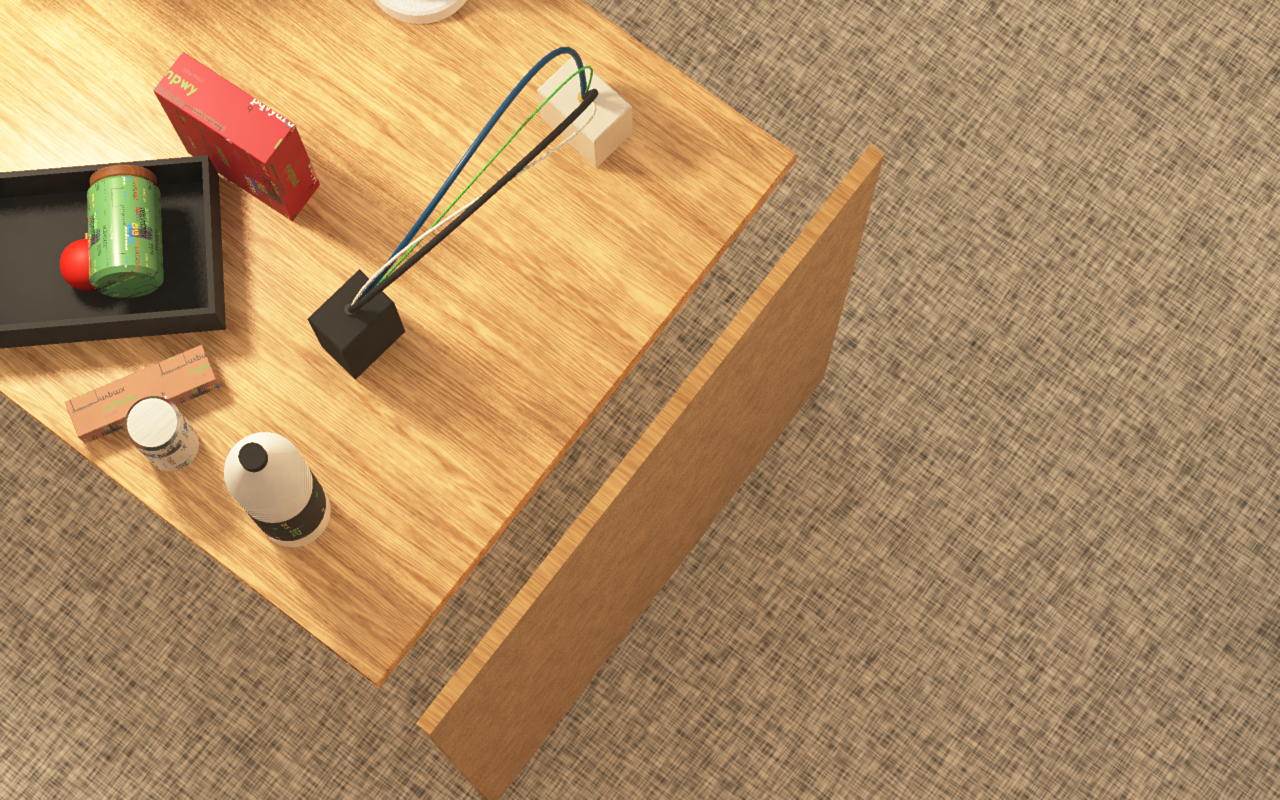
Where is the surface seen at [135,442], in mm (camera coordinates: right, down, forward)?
(-585, 49, 2821)

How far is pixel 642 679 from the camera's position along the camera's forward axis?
3786 mm

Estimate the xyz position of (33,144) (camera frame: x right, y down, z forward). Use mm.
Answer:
(-757, -319, 3036)

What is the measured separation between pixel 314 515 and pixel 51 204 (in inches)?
21.51

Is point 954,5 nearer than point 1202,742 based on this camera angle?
No

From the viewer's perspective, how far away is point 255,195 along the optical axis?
3005 mm

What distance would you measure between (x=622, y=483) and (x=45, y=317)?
76.7cm

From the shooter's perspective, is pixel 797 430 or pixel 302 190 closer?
pixel 302 190

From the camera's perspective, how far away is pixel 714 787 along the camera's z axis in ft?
12.289

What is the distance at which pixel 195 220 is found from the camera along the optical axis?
3008mm

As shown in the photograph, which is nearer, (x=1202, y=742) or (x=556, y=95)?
(x=556, y=95)

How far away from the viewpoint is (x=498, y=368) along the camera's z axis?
2964 mm

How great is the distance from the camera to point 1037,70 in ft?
13.187

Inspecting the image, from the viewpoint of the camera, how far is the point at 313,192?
301.5 centimetres

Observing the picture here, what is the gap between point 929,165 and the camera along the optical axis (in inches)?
156.76

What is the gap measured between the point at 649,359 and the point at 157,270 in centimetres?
118.3

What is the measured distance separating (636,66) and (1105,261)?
1.182 metres
